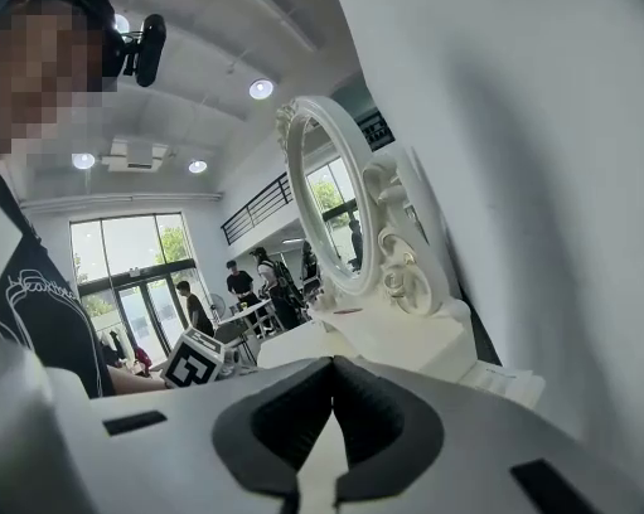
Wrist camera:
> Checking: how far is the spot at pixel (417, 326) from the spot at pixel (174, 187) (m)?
6.855
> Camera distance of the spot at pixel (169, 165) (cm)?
453.8
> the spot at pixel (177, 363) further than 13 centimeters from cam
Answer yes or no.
Yes
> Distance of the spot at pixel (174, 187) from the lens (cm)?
484.2
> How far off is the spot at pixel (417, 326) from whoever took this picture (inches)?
13.0
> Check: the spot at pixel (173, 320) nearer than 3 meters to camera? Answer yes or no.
No
